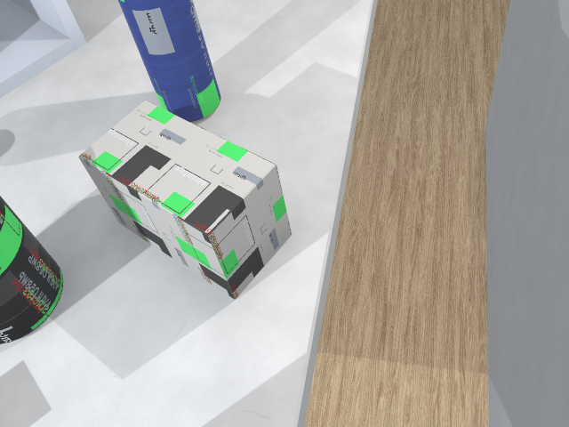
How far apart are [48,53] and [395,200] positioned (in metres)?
1.120

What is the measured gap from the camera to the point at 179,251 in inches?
15.32

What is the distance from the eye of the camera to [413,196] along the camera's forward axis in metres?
1.550

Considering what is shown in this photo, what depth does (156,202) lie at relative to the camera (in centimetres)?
34.7

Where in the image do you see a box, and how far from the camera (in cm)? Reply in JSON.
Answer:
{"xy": [191, 195], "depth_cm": 34.7}

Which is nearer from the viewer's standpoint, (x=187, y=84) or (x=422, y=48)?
(x=187, y=84)

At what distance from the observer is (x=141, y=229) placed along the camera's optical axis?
1.354 feet

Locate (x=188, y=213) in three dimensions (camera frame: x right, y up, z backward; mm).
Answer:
(-57, 0, -339)

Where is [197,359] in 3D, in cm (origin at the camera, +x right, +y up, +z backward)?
(-5.5, -9.3, -36.5)

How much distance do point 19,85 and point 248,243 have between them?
34.7 cm

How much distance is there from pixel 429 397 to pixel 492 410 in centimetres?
13.4

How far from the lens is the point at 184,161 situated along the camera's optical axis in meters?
0.365

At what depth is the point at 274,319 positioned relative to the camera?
37.4cm

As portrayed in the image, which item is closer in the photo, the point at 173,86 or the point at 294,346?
the point at 294,346

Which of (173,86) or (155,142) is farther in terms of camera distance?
(173,86)

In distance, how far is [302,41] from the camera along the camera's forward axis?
21.68 inches

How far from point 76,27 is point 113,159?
276 millimetres

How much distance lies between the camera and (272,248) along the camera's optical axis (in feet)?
1.306
